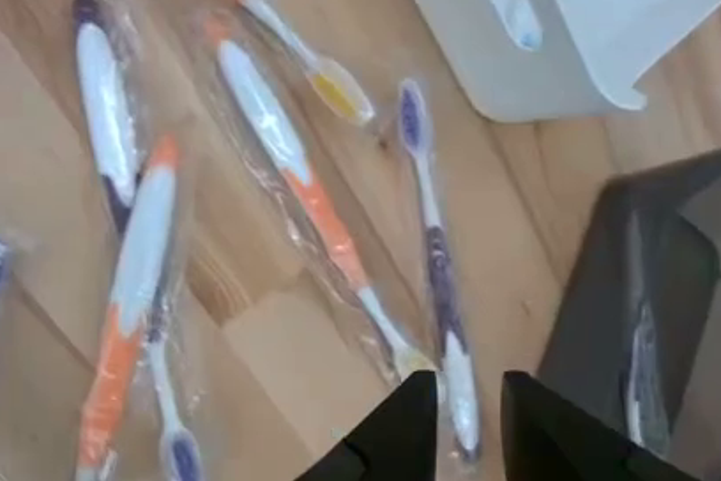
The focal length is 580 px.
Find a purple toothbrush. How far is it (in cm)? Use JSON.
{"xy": [439, 303], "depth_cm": 27.3}
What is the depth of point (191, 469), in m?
0.223
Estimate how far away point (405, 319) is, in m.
0.265
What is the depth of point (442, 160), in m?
0.269
